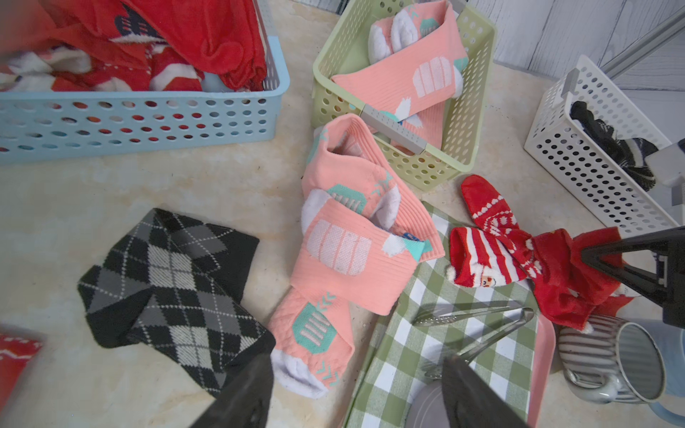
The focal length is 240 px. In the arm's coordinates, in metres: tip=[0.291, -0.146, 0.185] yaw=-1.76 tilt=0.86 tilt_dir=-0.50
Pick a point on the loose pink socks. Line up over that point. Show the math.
Loose pink socks: at (348, 238)
Where the gripper would land: (297, 335)
Offset right in the image ≈ 0.034 m
Offset up in the image ≈ 0.081 m
Image right, in the arm's axes = (cos(yaw), sin(yaw)) = (cos(-1.76), sin(-1.76)) = (-0.188, -0.982)
Image up, in the arm's axes = (-sin(yaw), cos(yaw)) = (0.982, -0.188)
Move = offset right × image right + offset up × image up = 0.034 × (-0.188, -0.982) + 0.081 × (0.982, -0.188) = (0.073, -0.049) m
Goal = tip + move = (0.291, -0.146) + (0.073, -0.049) = (0.364, -0.195) m
Distance to move = √(0.073² + (-0.049)²) = 0.088 m
Lined up already (within 0.02 m)? 0.088 ≥ 0.02, so no
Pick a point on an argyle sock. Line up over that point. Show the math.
Argyle sock: at (171, 288)
Where the gripper would land: (297, 335)
Offset right in the image ≈ -0.115 m
Offset up in the image ≈ 0.038 m
Image right, in the arm's axes = (cos(yaw), sin(yaw)) = (cos(-1.76), sin(-1.76)) = (-0.188, -0.982)
Image up, in the arm's axes = (-sin(yaw), cos(yaw)) = (0.982, -0.188)
Move = offset right × image right + offset up × image up = -0.115 × (-0.188, -0.982) + 0.038 × (0.982, -0.188) = (0.059, 0.106) m
Goal = tip + move = (0.291, -0.146) + (0.059, 0.106) = (0.350, -0.040) m
Distance to move = √(0.059² + 0.106²) = 0.121 m
Lined up already (within 0.02 m)? 0.121 ≥ 0.02, so no
